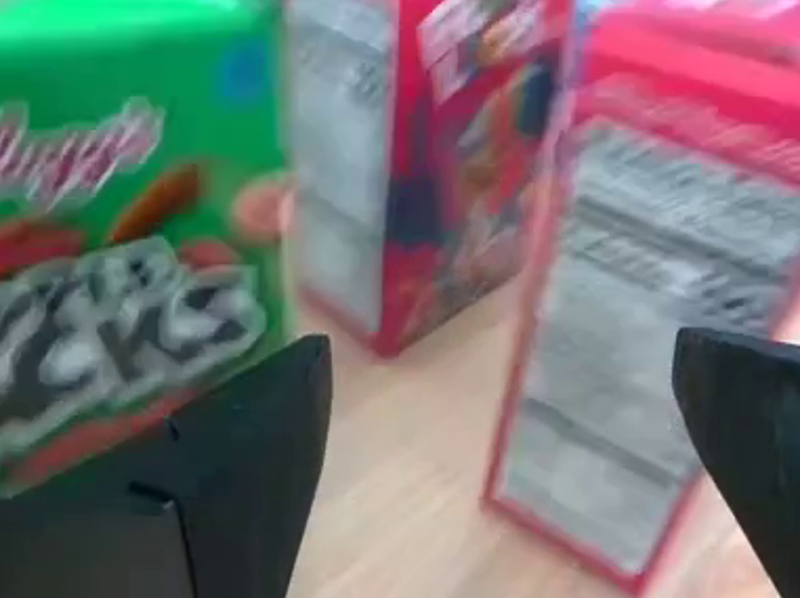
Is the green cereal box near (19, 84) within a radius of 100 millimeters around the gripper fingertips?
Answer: yep
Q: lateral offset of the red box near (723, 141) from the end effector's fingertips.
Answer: right by 31 millimeters
